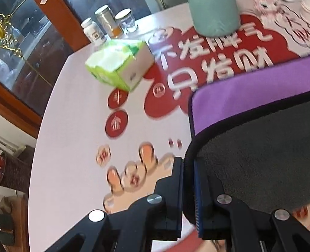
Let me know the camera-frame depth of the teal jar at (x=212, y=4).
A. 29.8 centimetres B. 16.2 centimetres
A
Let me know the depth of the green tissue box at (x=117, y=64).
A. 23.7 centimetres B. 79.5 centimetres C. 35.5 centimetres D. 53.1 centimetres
C
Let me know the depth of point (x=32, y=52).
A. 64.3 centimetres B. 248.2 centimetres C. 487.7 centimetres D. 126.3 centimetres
D
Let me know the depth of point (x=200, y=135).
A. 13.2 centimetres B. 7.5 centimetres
A
